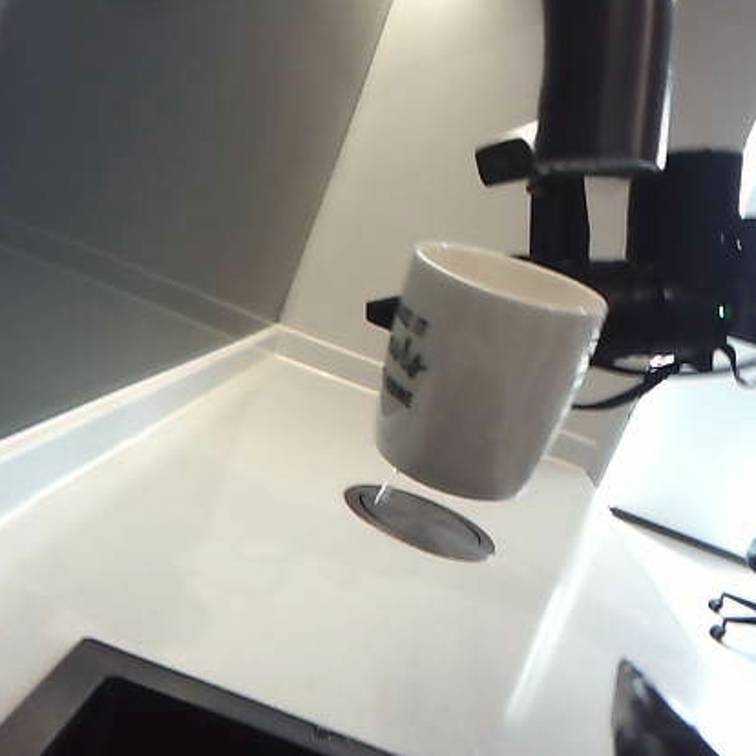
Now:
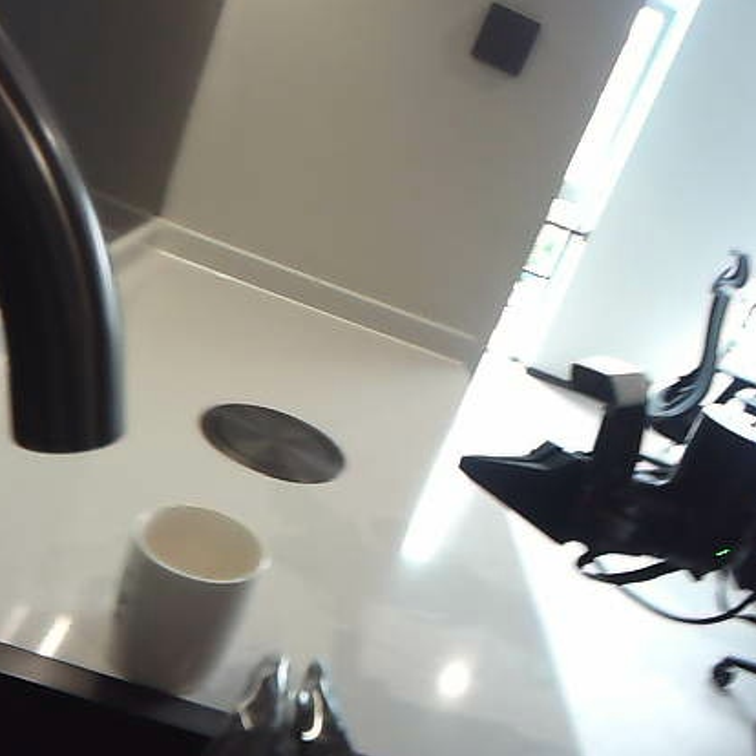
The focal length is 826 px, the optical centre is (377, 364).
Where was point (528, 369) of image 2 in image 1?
[617, 512]
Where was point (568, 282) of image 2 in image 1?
[651, 418]
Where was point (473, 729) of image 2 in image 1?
out of view
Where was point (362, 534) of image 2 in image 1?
[527, 611]
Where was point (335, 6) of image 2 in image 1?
[452, 120]
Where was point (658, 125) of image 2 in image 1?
hidden
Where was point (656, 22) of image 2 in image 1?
hidden
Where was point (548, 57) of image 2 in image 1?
hidden
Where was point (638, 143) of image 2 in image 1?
hidden
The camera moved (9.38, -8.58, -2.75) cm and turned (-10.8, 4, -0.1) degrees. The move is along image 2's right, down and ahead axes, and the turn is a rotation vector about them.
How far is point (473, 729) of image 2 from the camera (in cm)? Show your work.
Same point in image 1: out of view, so can't triangulate
Depth by eye ≈ 59.6 cm
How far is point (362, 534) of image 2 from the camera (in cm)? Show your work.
Same point in image 1: (527, 611)
Lens distortion: small
With the camera's turn undone = (527, 611) rotated by (10.8, -4, 0.1) degrees = (463, 447)
Shift in x = 463 - 362 = 101 px
Pixels from centre = 463 - 377 = 86 px
Depth = (focal length * move right - pixels from centre * move ahead) / shift = (826 * 9.38 - 86 * (-2.75)) / 101 = (7747.88 - (-236.5)) / 101 = 7984.38 / 101 = 79.1 cm
